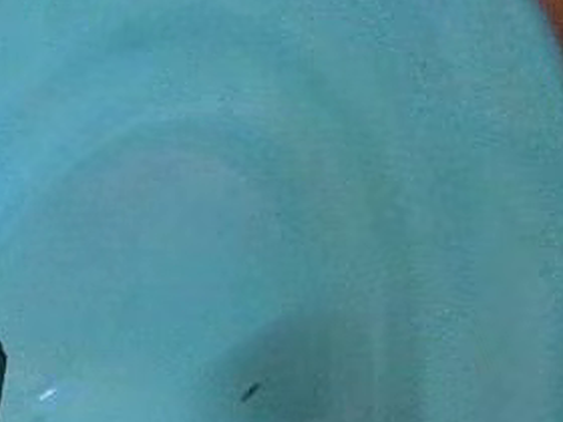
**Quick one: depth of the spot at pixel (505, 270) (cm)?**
Maybe 8.0 centimetres.

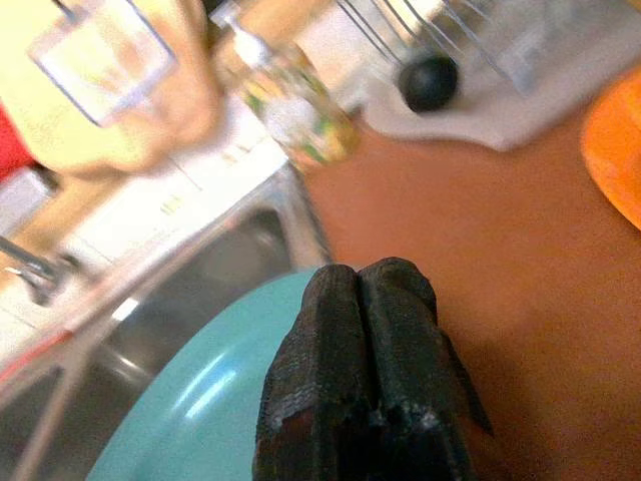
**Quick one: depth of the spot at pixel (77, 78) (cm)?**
Maybe 44.8 centimetres.

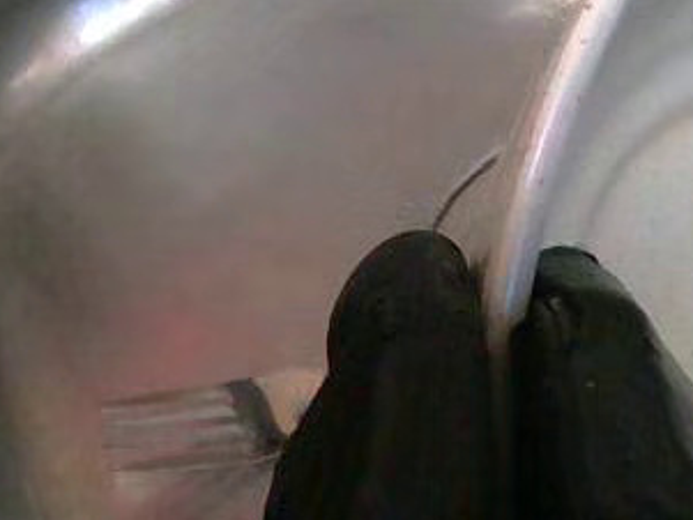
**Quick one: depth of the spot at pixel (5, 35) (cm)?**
Maybe 28.1 centimetres.

